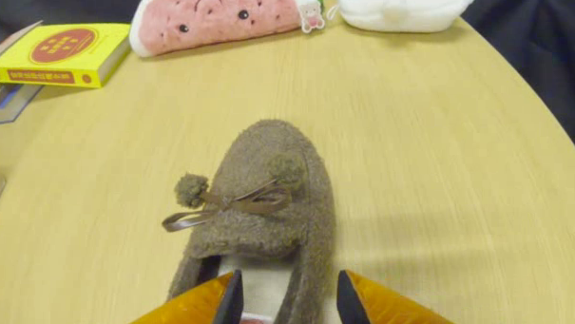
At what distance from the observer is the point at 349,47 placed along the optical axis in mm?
398

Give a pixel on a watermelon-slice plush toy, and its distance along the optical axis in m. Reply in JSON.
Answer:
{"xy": [222, 5], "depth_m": 0.367}

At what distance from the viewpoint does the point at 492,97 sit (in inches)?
11.94

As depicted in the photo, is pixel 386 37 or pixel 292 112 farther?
pixel 386 37

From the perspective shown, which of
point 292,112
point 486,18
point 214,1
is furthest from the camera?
point 486,18

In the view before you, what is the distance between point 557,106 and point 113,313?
88.9 cm

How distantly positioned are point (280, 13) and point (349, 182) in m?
0.297

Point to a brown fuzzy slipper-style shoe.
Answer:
(265, 241)

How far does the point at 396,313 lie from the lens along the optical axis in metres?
0.104

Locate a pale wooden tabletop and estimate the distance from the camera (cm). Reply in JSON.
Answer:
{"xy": [446, 174], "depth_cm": 24.6}

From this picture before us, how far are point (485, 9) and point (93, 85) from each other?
874 millimetres

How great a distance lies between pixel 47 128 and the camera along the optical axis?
1.205ft

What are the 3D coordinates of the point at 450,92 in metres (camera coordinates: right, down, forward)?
(0.191, -0.091, 0.316)

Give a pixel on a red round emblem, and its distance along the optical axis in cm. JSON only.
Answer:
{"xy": [63, 56], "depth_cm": 39.0}

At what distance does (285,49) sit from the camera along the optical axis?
0.408m

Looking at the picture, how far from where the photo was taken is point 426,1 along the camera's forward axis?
1.055ft

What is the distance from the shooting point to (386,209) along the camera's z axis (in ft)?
0.766

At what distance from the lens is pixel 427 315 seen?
0.321ft

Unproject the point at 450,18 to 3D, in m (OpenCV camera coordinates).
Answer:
(0.229, -0.228, 0.339)

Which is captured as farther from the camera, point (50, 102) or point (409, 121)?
point (50, 102)

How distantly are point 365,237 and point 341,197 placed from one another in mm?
44
